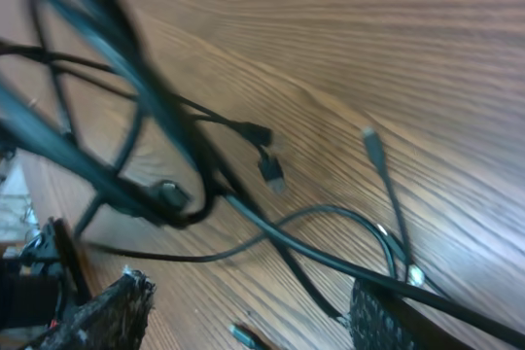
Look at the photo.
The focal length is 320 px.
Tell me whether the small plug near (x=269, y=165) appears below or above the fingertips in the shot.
above
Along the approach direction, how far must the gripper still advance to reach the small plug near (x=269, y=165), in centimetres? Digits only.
21.1
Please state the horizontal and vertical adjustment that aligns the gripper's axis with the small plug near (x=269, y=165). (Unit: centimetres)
right by 1.3, down by 4.9
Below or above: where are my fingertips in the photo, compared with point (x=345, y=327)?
above
